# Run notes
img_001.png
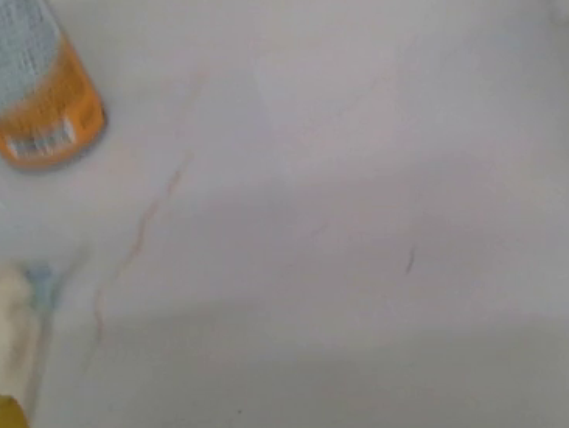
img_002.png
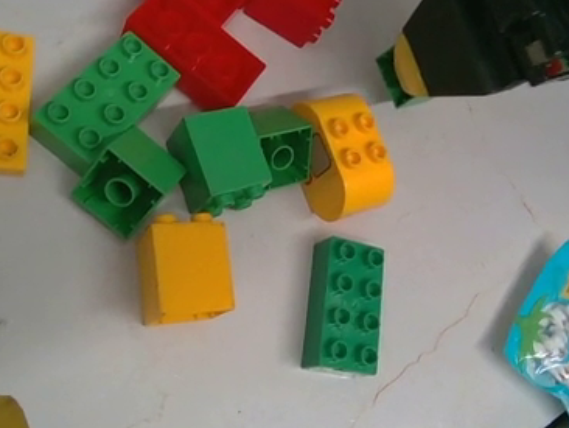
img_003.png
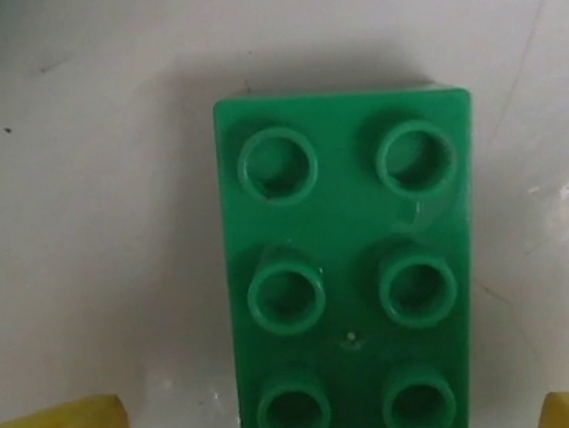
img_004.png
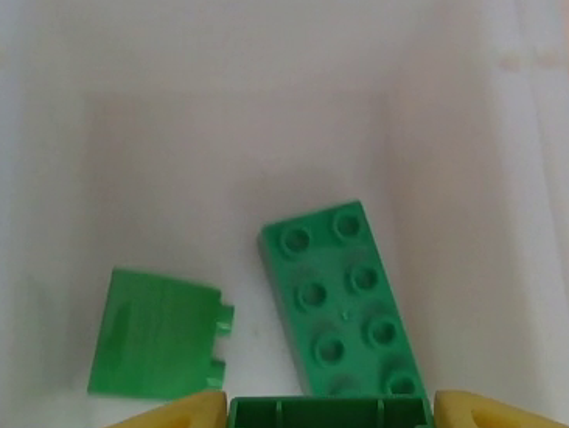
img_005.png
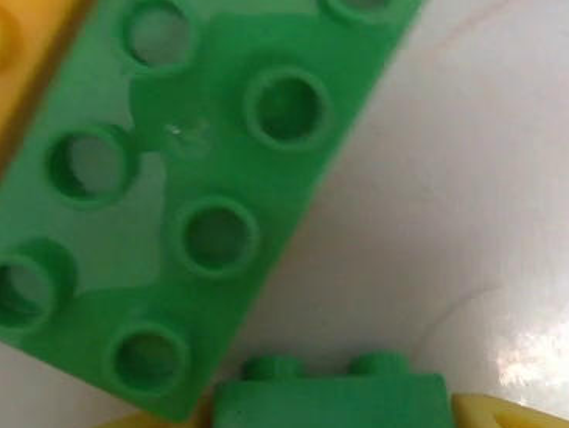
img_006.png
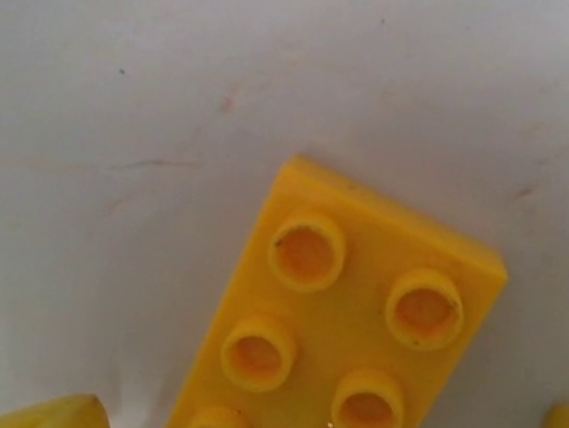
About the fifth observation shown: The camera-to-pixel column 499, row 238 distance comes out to 9 centimetres.
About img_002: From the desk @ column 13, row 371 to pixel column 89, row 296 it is 4 centimetres.
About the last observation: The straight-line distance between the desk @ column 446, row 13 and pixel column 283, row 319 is 4 centimetres.
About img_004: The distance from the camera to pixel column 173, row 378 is 16 centimetres.
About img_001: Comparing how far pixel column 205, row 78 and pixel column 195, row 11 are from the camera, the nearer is pixel column 205, row 78.
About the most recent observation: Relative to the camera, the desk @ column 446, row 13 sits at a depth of 8 centimetres.
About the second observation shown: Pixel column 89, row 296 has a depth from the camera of 27 centimetres.
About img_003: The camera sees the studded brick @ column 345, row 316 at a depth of 8 centimetres.
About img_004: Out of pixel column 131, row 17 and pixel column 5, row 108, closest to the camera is pixel column 5, row 108.
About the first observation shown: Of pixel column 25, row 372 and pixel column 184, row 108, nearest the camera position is pixel column 25, row 372.
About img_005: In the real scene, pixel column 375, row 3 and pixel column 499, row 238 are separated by 4 centimetres, point to point.
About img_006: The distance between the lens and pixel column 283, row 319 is 8 centimetres.
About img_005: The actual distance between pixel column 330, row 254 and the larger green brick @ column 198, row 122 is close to 3 centimetres.
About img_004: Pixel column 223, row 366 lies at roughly 17 centimetres from the camera.
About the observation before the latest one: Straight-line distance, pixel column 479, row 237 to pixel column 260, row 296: 4 centimetres.
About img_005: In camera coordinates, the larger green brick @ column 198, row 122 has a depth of 7 centimetres.
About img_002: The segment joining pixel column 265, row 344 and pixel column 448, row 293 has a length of 12 centimetres.
